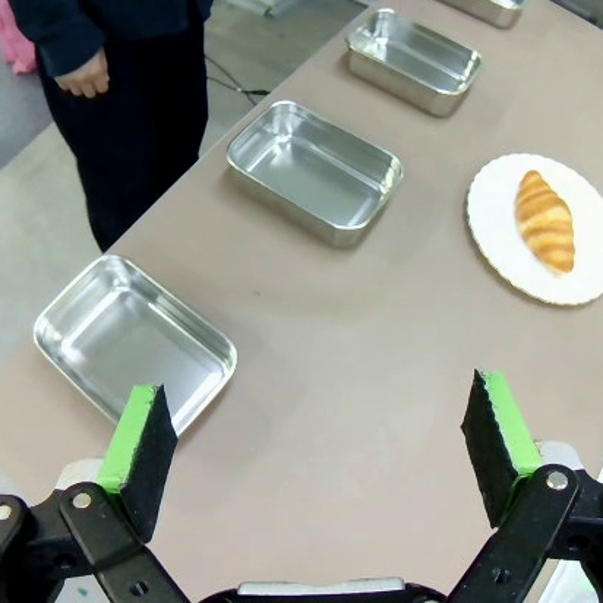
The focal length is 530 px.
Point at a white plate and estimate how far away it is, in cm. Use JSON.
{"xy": [492, 196], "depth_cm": 62.8}
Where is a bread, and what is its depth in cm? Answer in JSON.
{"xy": [543, 215], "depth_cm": 59.0}
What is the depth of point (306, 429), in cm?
50.0
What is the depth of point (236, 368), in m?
0.529
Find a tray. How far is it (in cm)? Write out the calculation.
Location: (117, 332)
Endpoints: (90, 399), (176, 298)
Span in pixels = sqrt((176 - 90)**2 + (399 - 298)**2) = 133 px
Real span ~ 12.9 cm
Distance = focal length * real span / span in pixels = 530 * 12.9 / 133 = 51.4 cm
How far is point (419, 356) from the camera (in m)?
0.538
